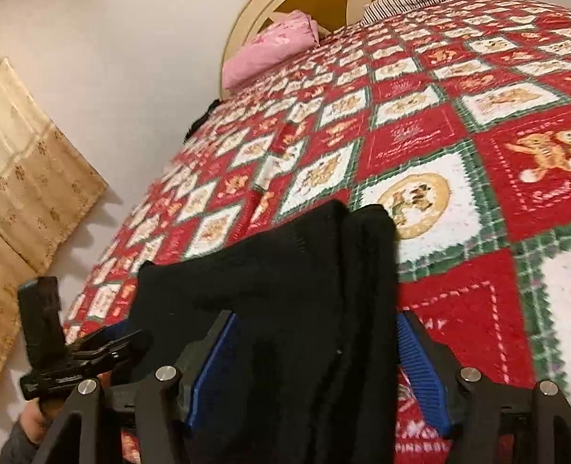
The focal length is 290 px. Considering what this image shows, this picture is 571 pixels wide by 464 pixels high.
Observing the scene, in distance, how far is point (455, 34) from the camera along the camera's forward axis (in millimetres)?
427

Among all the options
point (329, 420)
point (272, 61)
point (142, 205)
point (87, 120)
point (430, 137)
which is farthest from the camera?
point (87, 120)

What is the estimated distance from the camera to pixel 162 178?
0.909 meters

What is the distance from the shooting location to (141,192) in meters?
1.843

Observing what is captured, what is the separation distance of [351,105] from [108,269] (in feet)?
2.058

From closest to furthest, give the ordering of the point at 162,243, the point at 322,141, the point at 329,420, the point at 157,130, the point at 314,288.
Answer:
the point at 329,420 → the point at 314,288 → the point at 322,141 → the point at 162,243 → the point at 157,130

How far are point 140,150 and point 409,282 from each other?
218.9 cm

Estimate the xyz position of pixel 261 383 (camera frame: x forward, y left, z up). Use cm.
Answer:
(12.6, 1.3, -7.2)

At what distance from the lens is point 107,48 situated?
1668 mm

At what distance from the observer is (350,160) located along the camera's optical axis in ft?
0.811

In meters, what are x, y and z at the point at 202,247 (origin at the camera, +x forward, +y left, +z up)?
(0.356, 0.105, -0.019)

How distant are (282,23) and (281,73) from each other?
0.537 m

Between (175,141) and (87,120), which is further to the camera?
(175,141)

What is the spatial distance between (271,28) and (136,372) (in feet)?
5.629

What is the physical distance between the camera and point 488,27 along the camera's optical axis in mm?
383

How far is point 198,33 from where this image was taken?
1652mm

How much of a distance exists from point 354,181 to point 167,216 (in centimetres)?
44.5

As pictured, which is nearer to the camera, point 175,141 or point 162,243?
point 162,243

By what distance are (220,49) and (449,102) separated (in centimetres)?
200.3

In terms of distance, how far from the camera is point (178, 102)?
6.919ft

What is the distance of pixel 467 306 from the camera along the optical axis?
0.092 metres

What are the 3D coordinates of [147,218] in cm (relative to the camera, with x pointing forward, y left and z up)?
(66.2, 34.4, 3.5)

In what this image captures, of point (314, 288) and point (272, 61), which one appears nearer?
point (314, 288)
